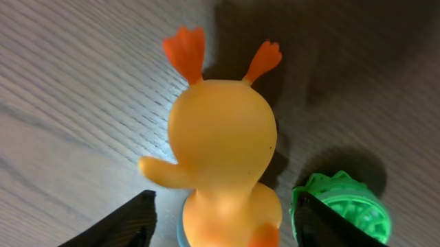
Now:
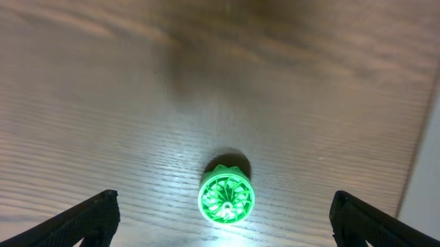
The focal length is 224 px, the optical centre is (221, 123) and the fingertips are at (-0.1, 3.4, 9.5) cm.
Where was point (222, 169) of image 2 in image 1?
[352, 184]
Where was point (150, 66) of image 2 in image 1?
out of view
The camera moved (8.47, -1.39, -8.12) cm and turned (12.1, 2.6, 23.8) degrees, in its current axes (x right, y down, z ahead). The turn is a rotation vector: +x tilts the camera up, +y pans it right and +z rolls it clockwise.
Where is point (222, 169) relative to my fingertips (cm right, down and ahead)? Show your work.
Same point in image 1: (352, 184)
Lens distortion: small
With the camera's turn undone = (352, 184) rotated by (-12.1, -2.6, -23.8) degrees = (369, 175)
Shift in x = 369 − 222 = 147 px
Pixels from centre = 369 − 221 = 148 px
Depth = (focal length × move right − pixels from centre × move ahead) ÷ shift = (224 × 8.47 − 148 × (-8.12)) ÷ 147 = (1897.28 − (-1201.76)) ÷ 147 = 3099.04 ÷ 147 = 21.1 cm
Right of the camera = (x − centre x) × depth ÷ focal length = (222 − 221) × 21.1 ÷ 224 = 0.1 cm
Down from the camera = (y − centre y) × depth ÷ focal length = (169 − 123) × 21.1 ÷ 224 = 4.3 cm
From the fingertips = (right, down, depth) − fingertips = (0.1, 4.3, 21.1) − (-0.1, 3.4, 9.5) = (0.2, 0.9, 11.6) cm
Between the fingers? no
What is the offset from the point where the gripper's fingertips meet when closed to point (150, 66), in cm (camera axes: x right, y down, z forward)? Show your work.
Same point in image 1: out of view, so can't triangulate
Estimated depth ≈ 19.8 cm
Right of the camera = (x − centre x) × depth ÷ focal length = (150 − 221) × 19.8 ÷ 224 = -6.3 cm
Down from the camera = (y − centre y) × depth ÷ focal length = (66 − 123) × 19.8 ÷ 224 = -5.0 cm
From the fingertips = (right, down, depth) − fingertips = (-6.3, -5.0, 19.8) − (-0.1, 3.4, 9.5) = (-6.2, -8.4, 10.3) cm
Between the fingers? no
